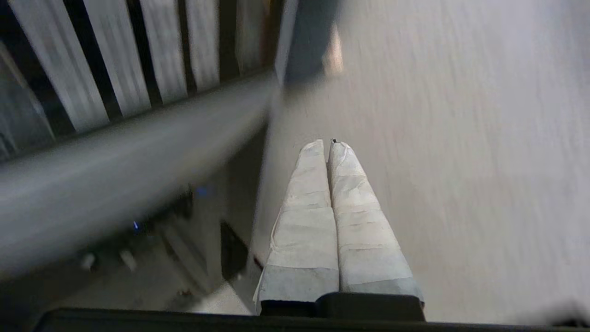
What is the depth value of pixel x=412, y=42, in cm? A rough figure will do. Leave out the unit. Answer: 17
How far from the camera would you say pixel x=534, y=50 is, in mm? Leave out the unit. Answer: 132
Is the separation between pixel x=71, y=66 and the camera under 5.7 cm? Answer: No.
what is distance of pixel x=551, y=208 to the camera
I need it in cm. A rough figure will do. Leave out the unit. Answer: 15
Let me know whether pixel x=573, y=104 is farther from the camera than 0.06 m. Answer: Yes.
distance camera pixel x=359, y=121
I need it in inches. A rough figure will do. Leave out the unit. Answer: 9
